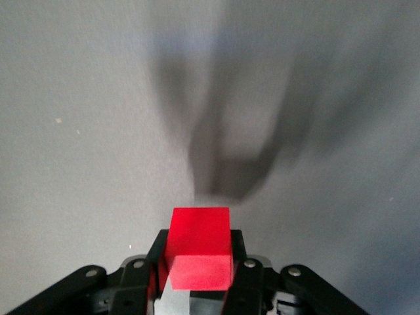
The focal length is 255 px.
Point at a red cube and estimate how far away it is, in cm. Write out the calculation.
Pixel: (199, 245)
Edge pixels: (196, 207), (196, 290)
Span in the image = 290 - 207 = 83 px
True span ≈ 4.6 cm
Distance from the camera = focal length × true span / span in the image = 255 × 4.6 / 83 = 14.1 cm
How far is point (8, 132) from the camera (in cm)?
16.9
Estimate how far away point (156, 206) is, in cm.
19.8
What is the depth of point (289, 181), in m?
0.175
